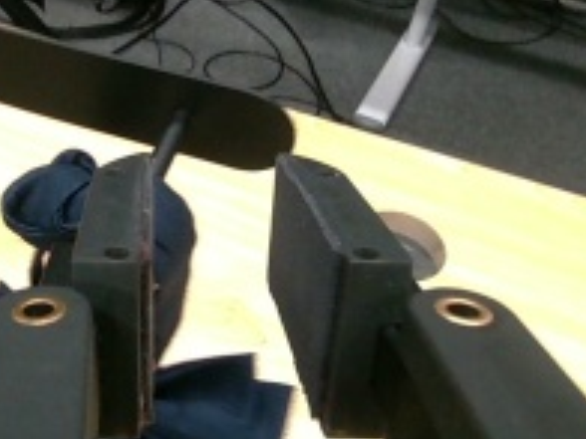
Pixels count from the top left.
Q: what depth is point (488, 207) at
A: approximately 0.402m
Q: Determine whether point (273, 324) is positioned at a distance of less than 0.6m from the camera.
A: yes
Q: Estimate the real-world distance between point (488, 207) and point (273, 324).
A: approximately 0.154m
